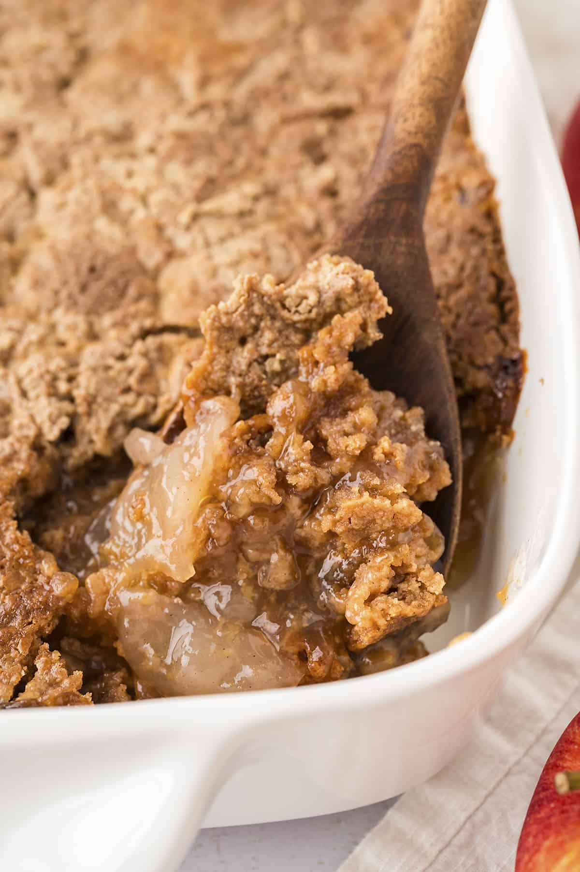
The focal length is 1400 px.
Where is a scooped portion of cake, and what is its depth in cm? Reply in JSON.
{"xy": [272, 503], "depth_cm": 30.5}
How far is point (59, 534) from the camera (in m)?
0.333
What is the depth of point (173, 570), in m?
0.304
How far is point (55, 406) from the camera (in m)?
0.336
